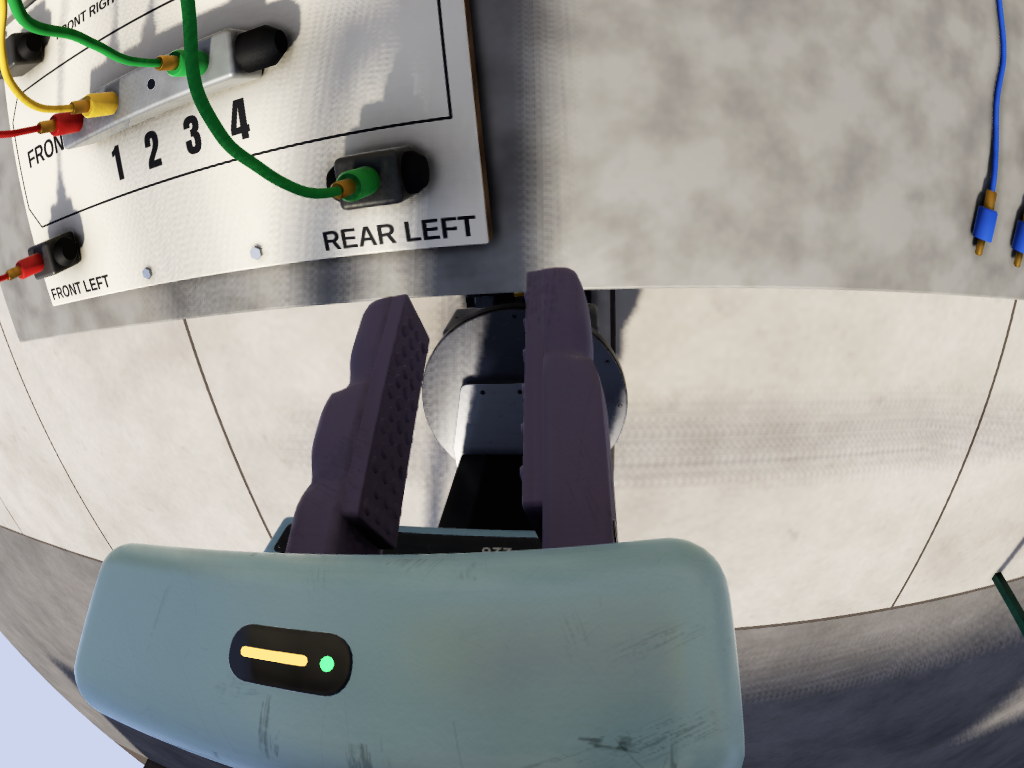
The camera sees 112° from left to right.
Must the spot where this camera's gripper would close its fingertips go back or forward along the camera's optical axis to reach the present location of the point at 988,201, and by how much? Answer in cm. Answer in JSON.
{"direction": "forward", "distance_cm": 13.7}

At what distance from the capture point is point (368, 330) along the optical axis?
0.365ft

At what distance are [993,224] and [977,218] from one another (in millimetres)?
14

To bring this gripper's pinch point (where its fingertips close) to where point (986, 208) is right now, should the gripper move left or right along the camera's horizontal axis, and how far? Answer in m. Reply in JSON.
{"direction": "right", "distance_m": 0.340}

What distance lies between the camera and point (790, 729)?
7.316ft

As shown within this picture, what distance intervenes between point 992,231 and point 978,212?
0.018 metres

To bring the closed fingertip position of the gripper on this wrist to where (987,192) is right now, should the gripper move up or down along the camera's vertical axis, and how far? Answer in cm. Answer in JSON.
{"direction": "up", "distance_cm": 12.0}

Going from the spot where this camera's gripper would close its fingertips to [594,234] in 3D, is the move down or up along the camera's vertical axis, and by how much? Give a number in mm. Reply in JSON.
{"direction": "up", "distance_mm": 77}

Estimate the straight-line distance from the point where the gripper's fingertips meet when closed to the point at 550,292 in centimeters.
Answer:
1.3

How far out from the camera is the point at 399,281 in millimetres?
360

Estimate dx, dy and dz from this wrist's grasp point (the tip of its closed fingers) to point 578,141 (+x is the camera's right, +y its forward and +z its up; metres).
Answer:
(0.037, 0.183, 0.131)

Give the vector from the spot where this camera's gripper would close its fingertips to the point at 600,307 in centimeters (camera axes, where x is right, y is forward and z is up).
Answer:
(20.6, 111.0, 16.2)

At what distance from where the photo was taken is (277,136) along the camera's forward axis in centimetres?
29.8

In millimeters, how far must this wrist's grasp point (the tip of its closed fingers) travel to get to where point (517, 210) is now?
229

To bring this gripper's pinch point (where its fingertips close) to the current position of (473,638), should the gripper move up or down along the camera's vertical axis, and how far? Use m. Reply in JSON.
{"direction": "down", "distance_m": 0.047}

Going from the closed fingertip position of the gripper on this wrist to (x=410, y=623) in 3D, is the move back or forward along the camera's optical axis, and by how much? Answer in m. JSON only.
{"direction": "back", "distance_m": 0.062}

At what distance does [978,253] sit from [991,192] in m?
0.048

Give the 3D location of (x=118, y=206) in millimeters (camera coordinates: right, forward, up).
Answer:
(-324, 331, 146)

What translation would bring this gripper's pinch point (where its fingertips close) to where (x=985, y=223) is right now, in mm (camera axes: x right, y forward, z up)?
(340, 142, 98)

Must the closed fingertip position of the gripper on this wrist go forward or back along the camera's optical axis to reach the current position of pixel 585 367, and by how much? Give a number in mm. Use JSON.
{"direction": "back", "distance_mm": 27}
